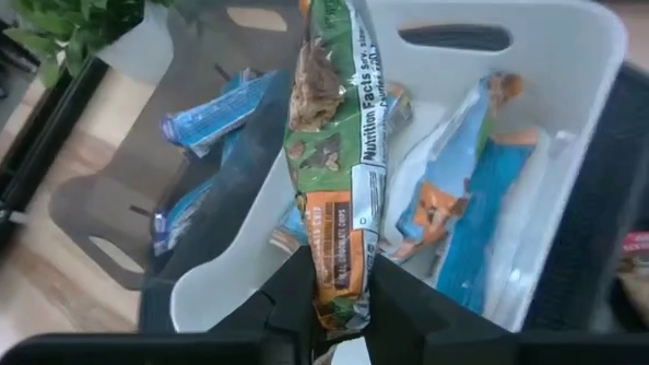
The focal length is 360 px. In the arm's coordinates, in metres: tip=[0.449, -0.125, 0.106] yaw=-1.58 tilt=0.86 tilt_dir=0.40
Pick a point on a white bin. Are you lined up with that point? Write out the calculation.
White bin: at (562, 44)
Where the gripper would land, going straight down: (335, 259)
Gap right in the image ≈ 0.089 m
Gap up in the image ≈ 0.093 m
Image right, in the arm's axes = (cos(yaw), sin(yaw)) = (cos(-1.58), sin(-1.58)) = (-0.009, -1.000)
Image up, in the arm's axes = (-sin(yaw), cos(yaw)) = (1.000, -0.009)
Move = gap right × image right + gap up × image up = 0.089 × (-0.009, -1.000) + 0.093 × (1.000, -0.009) = (0.092, -0.090) m
New position = tip + move = (0.449, -0.125) + (0.092, -0.090) = (0.541, -0.215) m
Distance to move = √(0.092² + (-0.090)²) = 0.129 m
Lined up (within 0.02 m)? 0.129 ≥ 0.02, so no
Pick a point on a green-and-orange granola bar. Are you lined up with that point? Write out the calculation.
Green-and-orange granola bar: at (339, 130)
Where the gripper would land, going straight down: (335, 259)
Gap right in the image ≈ 0.013 m
Gap up in the image ≈ 0.024 m
Image right, in the arm's axes = (cos(yaw), sin(yaw)) = (cos(-1.58), sin(-1.58)) = (-0.009, -1.000)
Image up, in the arm's axes = (-sin(yaw), cos(yaw)) = (1.000, -0.009)
Move = gap right × image right + gap up × image up = 0.013 × (-0.009, -1.000) + 0.024 × (1.000, -0.009) = (0.024, -0.013) m
New position = tip + move = (0.449, -0.125) + (0.024, -0.013) = (0.473, -0.138) m
Distance to move = √(0.024² + (-0.013)²) = 0.027 m
Lined up (within 0.02 m)? 0.027 ≥ 0.02, so no
